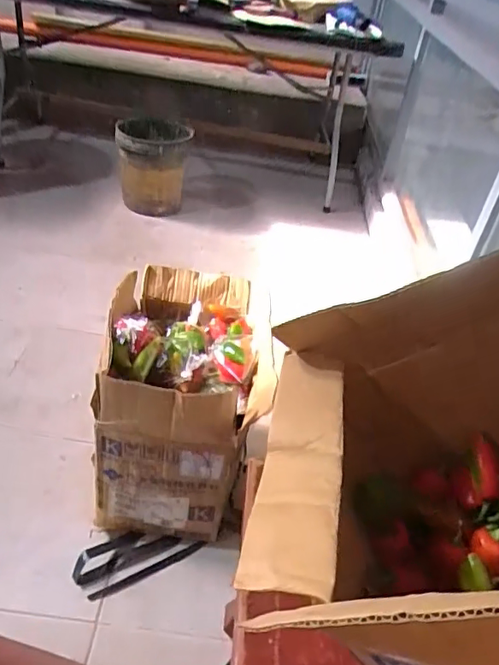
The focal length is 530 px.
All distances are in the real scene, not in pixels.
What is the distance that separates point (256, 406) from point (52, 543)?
1.714ft

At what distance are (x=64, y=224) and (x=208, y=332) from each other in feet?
3.828

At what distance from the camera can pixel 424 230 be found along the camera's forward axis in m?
2.500

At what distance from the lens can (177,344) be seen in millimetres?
1052

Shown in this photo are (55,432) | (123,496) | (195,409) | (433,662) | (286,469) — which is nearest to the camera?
(433,662)

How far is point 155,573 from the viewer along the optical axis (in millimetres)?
1082

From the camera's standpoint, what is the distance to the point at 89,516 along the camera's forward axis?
1.112m

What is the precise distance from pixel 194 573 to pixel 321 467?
75.9 centimetres

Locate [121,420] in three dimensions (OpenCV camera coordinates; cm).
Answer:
(-21.9, 15.2, 91.5)

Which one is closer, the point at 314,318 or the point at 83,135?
the point at 314,318

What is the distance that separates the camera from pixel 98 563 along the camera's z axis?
3.511 feet

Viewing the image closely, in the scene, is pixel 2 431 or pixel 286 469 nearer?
pixel 286 469

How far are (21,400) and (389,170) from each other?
6.410ft

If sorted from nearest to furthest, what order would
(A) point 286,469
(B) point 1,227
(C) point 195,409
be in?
(A) point 286,469 → (C) point 195,409 → (B) point 1,227

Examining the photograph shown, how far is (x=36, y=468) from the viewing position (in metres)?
1.237

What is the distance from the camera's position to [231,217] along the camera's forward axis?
214.6 cm

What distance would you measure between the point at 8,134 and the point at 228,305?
1.972 meters

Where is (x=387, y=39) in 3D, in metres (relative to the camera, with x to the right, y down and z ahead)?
(0.594, -1.259, 2.295)

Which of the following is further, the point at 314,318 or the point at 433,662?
the point at 314,318

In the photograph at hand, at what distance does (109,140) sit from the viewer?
2.356 m

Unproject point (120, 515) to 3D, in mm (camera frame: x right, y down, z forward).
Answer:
(-262, 371, 1079)

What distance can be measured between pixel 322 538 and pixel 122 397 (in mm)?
562

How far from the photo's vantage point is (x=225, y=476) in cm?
99.9
